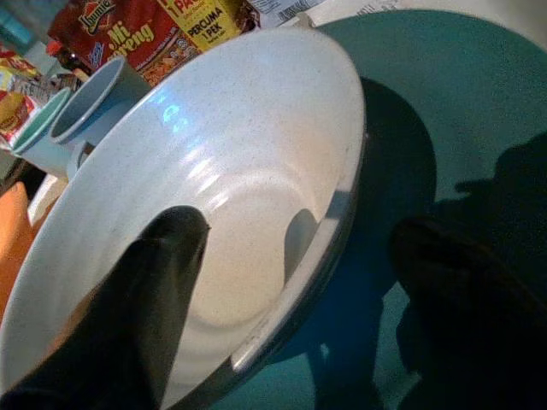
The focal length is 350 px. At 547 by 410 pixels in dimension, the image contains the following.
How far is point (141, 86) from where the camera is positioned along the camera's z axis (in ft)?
0.833

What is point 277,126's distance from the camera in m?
0.157

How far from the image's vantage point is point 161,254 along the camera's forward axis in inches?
2.96

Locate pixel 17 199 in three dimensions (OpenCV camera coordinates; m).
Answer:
(-0.208, -0.001, 0.281)

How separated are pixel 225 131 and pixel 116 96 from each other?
0.341ft

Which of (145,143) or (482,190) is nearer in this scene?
(482,190)

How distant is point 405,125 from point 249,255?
0.082m

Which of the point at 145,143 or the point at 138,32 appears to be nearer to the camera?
the point at 145,143

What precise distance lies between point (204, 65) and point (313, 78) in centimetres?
6.4

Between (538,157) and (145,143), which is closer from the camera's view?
(538,157)

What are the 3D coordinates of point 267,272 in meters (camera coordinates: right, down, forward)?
(-0.002, 0.028, 0.137)

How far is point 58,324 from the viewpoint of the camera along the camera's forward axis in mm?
149

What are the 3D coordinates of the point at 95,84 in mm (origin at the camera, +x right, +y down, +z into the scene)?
(-138, -90, 267)

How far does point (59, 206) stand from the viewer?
0.167m

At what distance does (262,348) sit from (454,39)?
0.471ft

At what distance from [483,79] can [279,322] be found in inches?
4.53

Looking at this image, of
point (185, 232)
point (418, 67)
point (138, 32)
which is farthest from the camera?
point (138, 32)

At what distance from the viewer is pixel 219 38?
0.320 meters

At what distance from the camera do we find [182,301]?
8.3cm

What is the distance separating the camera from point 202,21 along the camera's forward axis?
1.011ft

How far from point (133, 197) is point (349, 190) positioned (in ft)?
0.442

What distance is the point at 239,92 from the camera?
0.532 feet

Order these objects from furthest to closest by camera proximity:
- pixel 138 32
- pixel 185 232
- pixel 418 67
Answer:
1. pixel 138 32
2. pixel 418 67
3. pixel 185 232
